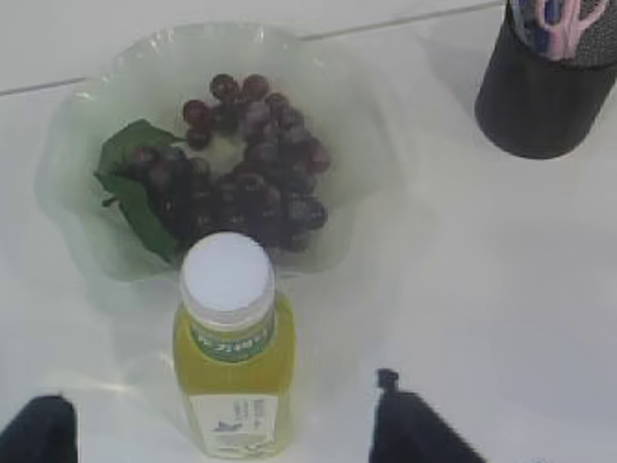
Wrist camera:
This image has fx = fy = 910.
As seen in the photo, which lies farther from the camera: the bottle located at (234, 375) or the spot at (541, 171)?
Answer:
spot at (541, 171)
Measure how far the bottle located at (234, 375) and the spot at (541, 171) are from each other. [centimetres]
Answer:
31.8
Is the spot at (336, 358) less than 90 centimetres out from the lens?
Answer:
yes
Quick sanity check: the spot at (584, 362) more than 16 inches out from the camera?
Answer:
yes
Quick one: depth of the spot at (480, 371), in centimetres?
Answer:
58.5
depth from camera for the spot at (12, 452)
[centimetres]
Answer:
9.7
